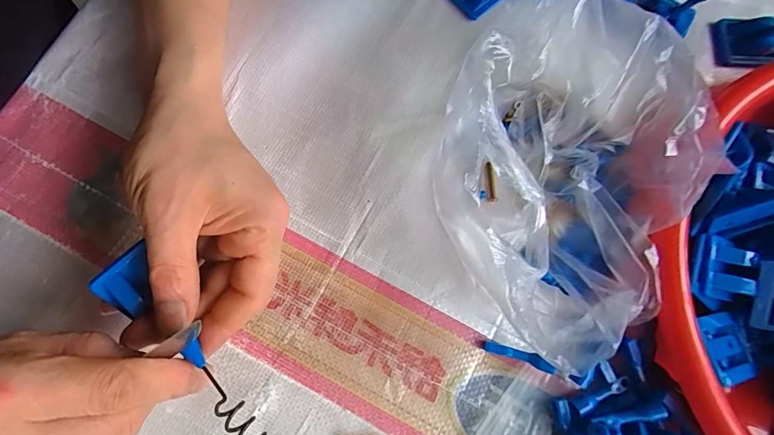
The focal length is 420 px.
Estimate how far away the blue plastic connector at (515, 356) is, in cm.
24.2
